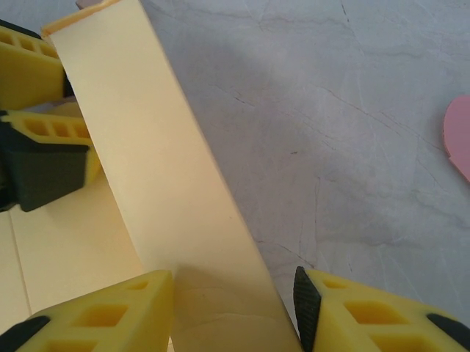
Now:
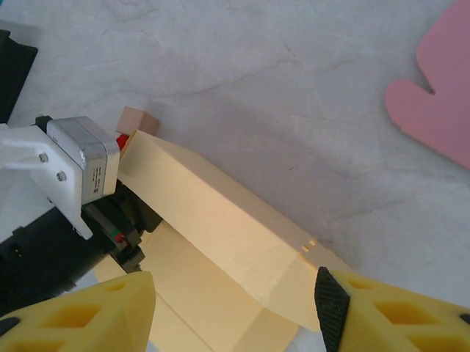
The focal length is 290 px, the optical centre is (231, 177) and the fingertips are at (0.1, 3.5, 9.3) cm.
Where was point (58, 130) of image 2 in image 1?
out of view
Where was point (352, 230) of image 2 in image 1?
[345, 260]
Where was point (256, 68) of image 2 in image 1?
[296, 15]
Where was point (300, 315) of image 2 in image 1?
out of view
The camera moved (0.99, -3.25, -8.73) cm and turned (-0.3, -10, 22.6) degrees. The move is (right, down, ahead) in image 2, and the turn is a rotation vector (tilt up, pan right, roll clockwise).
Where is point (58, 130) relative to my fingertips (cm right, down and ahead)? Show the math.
Match in image 1: out of view, so can't triangulate
Estimated depth ~ 16.5 cm
Right of the camera ~ -10.0 cm
Down from the camera ~ -2.7 cm
Offset = (right, down, depth) - fingertips = (-10.0, -2.7, 16.5) - (0.1, 3.5, 9.3) = (-10.1, -6.2, 7.2) cm
Would the fingertips close on that exact spot? no
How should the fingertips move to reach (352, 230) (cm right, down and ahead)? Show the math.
Match in image 1: (345, 260)
Lens distortion: small
Without the rotation = (345, 260) rotated by (0.3, 10, -22.6) degrees = (433, 201)
Disparity in x = 433 - 352 = 81 px
Pixels from centre = 433 - 231 = 202 px
Depth = (focal length * move right - pixels from centre * move ahead) / disparity = (290 * 0.99 - 202 * (-8.73)) / 81 = (287.1 - (-1763.46)) / 81 = 2050.56 / 81 = 25.3 cm
Right of the camera = (x - centre x) * depth / focal length = (352 - 231) * 25.3 / 290 = 10.6 cm
Down from the camera = (y - centre y) * depth / focal length = (230 - 177) * 25.3 / 290 = 4.6 cm
Offset = (right, down, depth) - fingertips = (10.6, 4.6, 25.3) - (0.1, 3.5, 9.3) = (10.5, 1.1, 16.0) cm
Would the fingertips close on that exact spot? no
